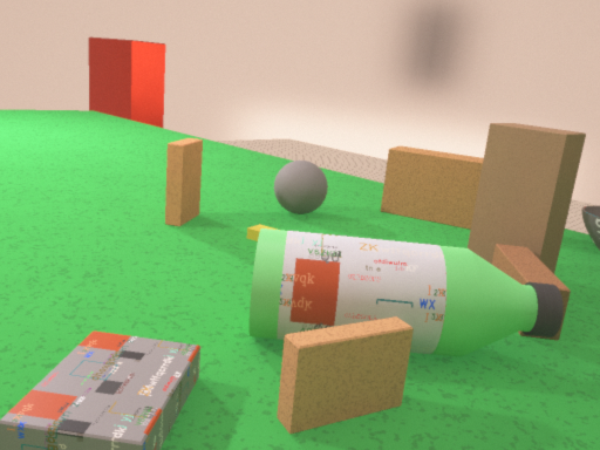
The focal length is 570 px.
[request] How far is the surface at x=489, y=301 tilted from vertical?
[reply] 22 degrees.
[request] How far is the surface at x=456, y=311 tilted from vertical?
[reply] 12 degrees.
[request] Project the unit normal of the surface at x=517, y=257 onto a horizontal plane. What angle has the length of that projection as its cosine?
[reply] 89 degrees.
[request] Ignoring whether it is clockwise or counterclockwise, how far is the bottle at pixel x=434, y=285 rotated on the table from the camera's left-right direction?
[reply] 2 degrees.
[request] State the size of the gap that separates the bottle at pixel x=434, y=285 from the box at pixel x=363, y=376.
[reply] 2.2cm.
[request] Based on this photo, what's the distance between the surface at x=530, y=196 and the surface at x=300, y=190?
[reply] 22.3cm.
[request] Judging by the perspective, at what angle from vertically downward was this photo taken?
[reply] 75 degrees.
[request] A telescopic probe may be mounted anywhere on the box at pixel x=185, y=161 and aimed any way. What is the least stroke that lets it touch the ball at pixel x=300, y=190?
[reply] 7.9cm.
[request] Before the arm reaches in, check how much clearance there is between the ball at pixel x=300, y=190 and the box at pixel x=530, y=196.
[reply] 16.7cm.
